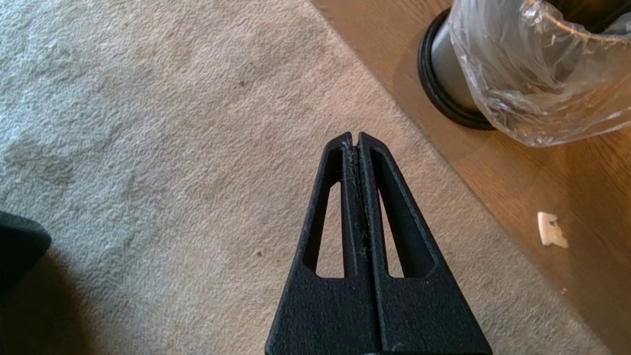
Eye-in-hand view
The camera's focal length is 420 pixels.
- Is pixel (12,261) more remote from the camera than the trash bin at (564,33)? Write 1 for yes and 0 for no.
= 1
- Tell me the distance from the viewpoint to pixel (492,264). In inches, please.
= 27.0
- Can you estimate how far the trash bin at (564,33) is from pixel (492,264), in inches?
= 15.6
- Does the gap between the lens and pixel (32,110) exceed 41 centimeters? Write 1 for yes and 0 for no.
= 1
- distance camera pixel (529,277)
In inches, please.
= 26.9
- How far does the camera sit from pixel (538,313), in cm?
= 67.3
